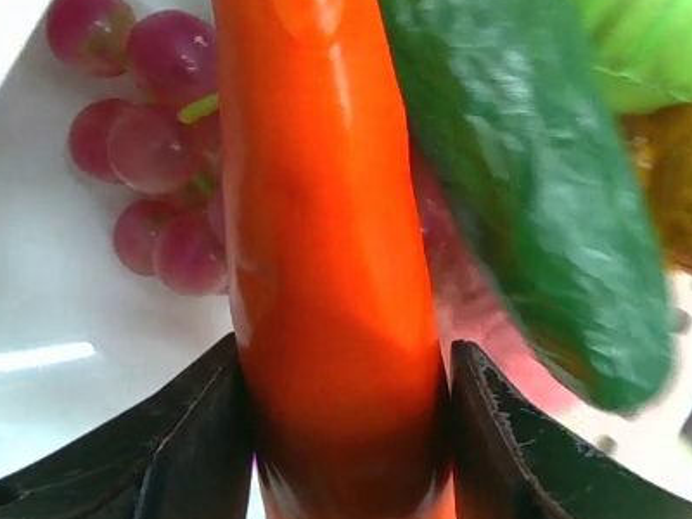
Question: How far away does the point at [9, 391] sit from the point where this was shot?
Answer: 183 millimetres

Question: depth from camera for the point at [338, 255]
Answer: 102 millimetres

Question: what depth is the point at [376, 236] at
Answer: 102 millimetres

